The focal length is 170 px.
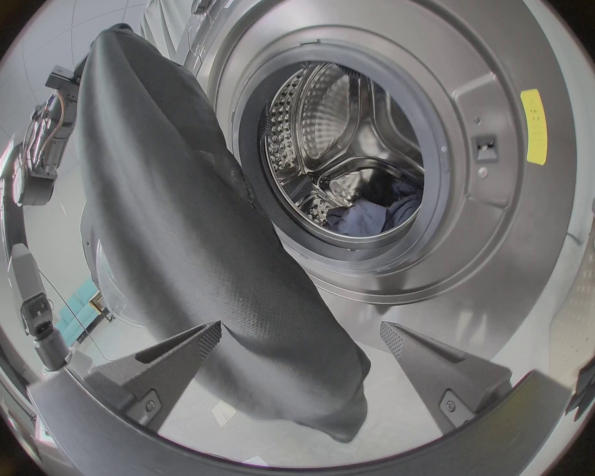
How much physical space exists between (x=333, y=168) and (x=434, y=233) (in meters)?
0.42

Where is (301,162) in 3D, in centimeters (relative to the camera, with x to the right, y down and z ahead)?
(1.4, -25.9, 55.4)

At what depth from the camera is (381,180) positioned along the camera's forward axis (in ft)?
1.59

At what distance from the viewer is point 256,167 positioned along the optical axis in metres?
0.32

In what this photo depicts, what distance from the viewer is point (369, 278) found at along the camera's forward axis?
0.822 feet

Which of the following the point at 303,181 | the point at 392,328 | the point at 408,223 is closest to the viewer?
the point at 392,328

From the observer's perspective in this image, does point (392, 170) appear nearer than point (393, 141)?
No

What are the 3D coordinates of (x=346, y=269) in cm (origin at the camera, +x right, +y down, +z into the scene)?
(8.1, 5.2, 27.4)

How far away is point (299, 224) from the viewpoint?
37.3cm

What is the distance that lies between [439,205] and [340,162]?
0.40m

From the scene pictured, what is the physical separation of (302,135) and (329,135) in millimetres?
86

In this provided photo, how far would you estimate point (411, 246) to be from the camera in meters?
0.17

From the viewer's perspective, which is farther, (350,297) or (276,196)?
(276,196)

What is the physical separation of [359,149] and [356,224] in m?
0.21

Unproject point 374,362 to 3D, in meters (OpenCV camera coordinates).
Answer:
(0.203, 0.328, 0.363)

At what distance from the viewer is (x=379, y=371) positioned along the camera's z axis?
335 mm

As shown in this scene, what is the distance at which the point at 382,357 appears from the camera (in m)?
0.36

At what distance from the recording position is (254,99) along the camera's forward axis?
0.19m

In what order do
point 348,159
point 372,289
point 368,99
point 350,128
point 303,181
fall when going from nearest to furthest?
point 372,289, point 368,99, point 350,128, point 348,159, point 303,181

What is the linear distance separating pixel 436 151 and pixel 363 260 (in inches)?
6.92

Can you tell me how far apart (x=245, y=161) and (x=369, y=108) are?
310 mm

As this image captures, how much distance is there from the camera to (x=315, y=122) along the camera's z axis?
432mm

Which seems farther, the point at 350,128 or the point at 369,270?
the point at 350,128
